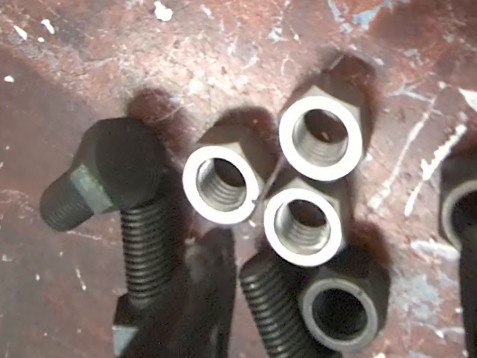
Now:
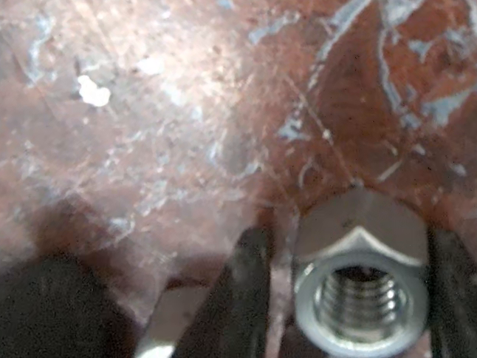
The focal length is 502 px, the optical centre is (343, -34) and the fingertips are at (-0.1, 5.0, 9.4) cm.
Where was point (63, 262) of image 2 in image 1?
[140, 124]
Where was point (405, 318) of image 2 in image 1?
[347, 151]
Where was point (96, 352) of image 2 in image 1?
[156, 178]
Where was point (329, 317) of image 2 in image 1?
[302, 149]
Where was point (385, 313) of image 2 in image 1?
[335, 152]
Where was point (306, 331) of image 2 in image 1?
[287, 156]
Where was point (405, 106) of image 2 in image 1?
[342, 17]
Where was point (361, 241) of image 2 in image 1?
[317, 93]
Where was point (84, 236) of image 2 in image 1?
[153, 110]
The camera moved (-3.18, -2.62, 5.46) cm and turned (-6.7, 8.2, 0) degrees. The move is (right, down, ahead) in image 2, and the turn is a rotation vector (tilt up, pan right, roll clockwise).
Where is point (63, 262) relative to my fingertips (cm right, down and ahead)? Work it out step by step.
In image 1: (140, 124)
Lens distortion: small
Without the rotation = (140, 124) rotated by (6.7, -8.2, 0) degrees = (59, 70)
Parallax in y = 70 − 262 = -192 px
Pixels from centre = 70 − (-34) = 104 px
Depth = (focal length × move down − pixels from centre × move ahead) ÷ parallax = (502 × (-2.62) − 104 × 5.46) ÷ (-192) = (-1315.24 − 567.84) ÷ (-192) = -1883.08 ÷ (-192) = 9.8 cm
Right of the camera ≈ -5.5 cm
Down from the camera ≈ 5.4 cm
From the fingertips = (right, down, depth) − fingertips = (-5.5, 5.4, 9.8) − (-0.1, 5.0, 9.4) = (-5.4, 0.4, 0.4) cm
Between the fingers? no
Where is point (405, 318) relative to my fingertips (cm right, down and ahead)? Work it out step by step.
In image 1: (347, 151)
Lens distortion: small
Without the rotation = (347, 151) rotated by (6.7, -8.2, 0) degrees = (276, 88)
Parallax in y = 88 − 318 = -230 px
Pixels from centre = 88 − (-34) = 122 px
Depth = (focal length × move down − pixels from centre × move ahead) ÷ parallax = (502 × (-2.62) − 122 × 5.46) ÷ (-230) = (-1315.24 − 666.12) ÷ (-230) = -1981.36 ÷ (-230) = 8.6 cm
Right of the camera ≈ 1.1 cm
Down from the camera ≈ 5.7 cm
From the fingertips = (right, down, depth) − fingertips = (1.1, 5.7, 8.6) − (-0.1, 5.0, 9.4) = (1.2, 0.7, -0.8) cm
Between the fingers? yes
